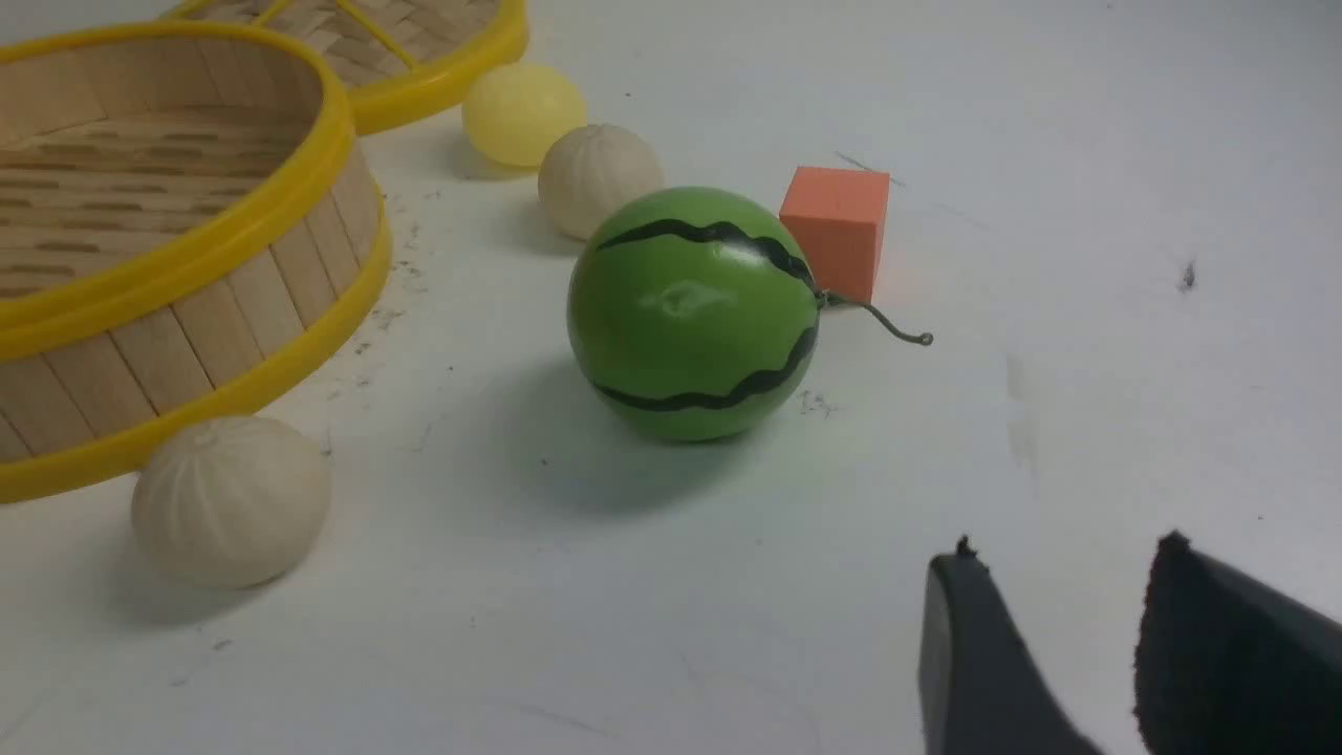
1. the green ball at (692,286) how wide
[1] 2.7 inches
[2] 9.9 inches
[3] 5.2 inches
1
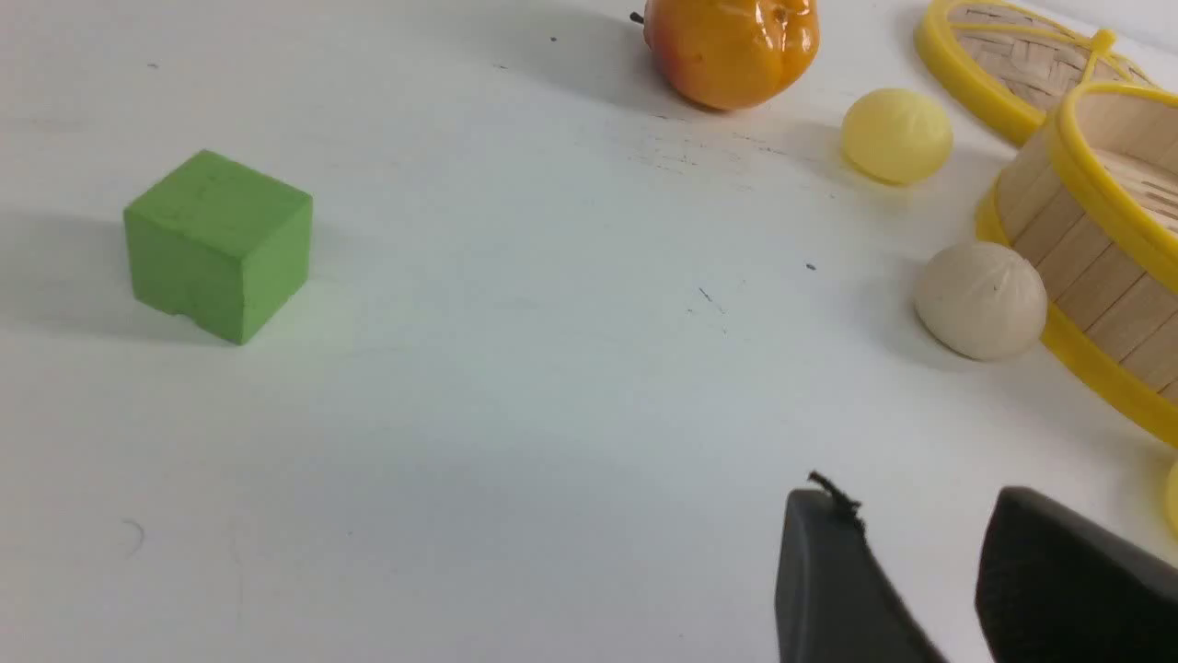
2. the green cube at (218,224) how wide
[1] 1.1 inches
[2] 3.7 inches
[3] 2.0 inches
3
